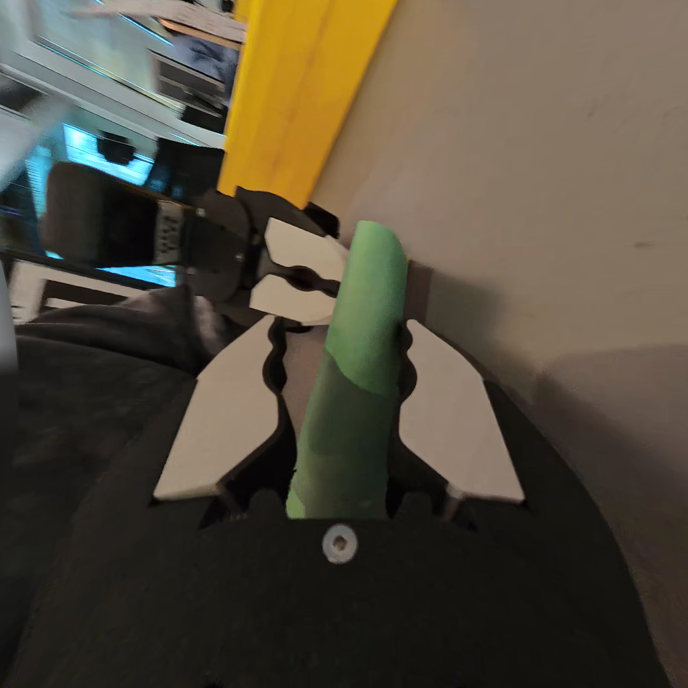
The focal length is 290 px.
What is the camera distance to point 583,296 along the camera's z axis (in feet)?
0.316

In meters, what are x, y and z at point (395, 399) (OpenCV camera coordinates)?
(0.023, 0.025, 0.129)

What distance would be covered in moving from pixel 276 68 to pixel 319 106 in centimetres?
4.9

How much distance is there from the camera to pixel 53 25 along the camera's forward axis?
10.875ft

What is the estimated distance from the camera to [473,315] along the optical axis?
0.132 meters

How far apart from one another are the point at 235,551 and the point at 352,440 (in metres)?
0.074

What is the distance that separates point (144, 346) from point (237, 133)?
0.308 meters

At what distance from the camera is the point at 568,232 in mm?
104

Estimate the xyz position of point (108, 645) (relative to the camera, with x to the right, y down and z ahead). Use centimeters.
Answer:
(-3.2, 4.0, 3.9)

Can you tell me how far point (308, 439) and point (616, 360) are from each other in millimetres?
111

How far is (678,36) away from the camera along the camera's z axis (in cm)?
8.7

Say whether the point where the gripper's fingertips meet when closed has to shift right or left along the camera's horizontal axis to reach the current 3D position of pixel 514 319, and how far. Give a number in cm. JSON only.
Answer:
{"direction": "right", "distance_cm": 6.9}

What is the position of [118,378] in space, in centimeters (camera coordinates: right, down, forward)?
(-29.1, 4.5, 37.3)

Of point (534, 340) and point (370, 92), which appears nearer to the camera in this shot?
point (534, 340)

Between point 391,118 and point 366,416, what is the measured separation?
23.4 centimetres

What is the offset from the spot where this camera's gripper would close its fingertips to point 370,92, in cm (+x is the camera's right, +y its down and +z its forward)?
(2.5, -22.2, 12.5)

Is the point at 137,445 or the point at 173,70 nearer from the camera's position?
the point at 137,445

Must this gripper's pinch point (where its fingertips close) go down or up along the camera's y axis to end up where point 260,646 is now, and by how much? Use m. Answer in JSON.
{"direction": "down", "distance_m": 0.051}

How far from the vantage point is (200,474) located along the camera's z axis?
0.207ft

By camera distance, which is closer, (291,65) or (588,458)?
(588,458)

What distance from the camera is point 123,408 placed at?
1.154 feet

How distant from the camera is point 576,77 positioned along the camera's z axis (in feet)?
0.364

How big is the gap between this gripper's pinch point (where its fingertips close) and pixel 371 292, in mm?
21

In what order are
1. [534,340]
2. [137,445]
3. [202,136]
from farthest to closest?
[202,136] → [534,340] → [137,445]

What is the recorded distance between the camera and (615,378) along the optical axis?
0.086 meters

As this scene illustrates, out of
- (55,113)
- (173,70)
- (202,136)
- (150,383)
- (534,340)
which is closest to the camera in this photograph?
(534,340)

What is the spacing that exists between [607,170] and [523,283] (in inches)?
1.66
